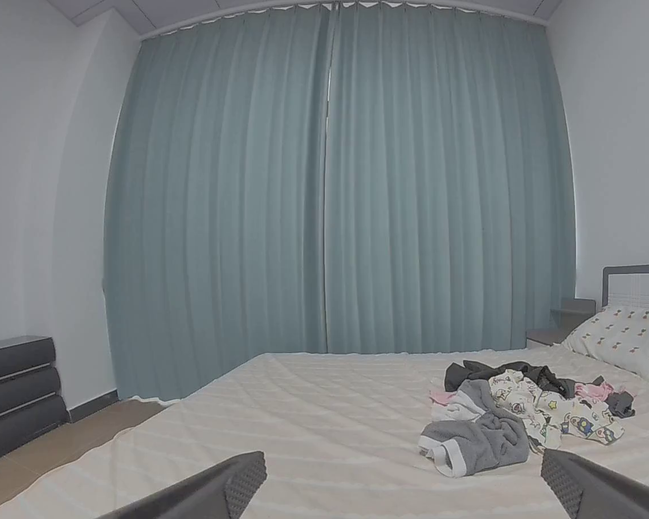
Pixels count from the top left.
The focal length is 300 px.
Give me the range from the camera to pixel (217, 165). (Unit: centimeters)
It's 194.3 centimeters away.

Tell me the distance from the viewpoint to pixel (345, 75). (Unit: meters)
Somewhere near 1.867 meters.

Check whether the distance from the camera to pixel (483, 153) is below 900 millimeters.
Nope.

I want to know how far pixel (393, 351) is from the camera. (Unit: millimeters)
It's about 1660 millimeters away.

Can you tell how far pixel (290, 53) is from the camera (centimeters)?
About 194.6 centimeters from the camera.

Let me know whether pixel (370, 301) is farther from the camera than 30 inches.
Yep.

